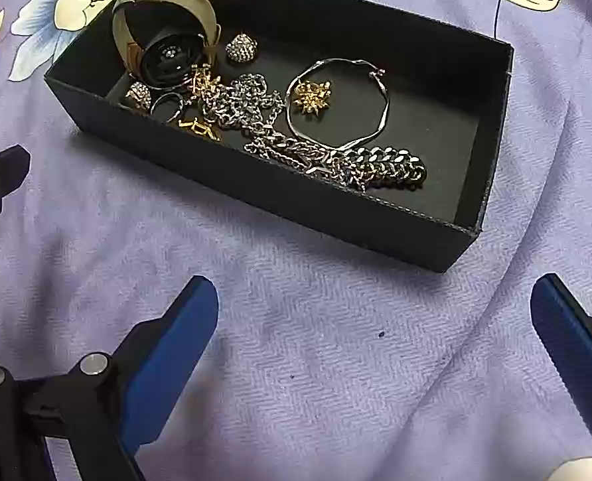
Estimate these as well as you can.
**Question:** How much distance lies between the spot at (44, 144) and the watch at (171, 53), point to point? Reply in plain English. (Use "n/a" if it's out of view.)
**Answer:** Just about 86 millimeters.

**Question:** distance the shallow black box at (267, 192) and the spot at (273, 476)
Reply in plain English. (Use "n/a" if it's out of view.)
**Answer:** Around 105 millimeters, point to point.

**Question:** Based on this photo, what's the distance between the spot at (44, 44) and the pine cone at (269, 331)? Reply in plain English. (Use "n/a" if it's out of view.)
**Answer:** n/a

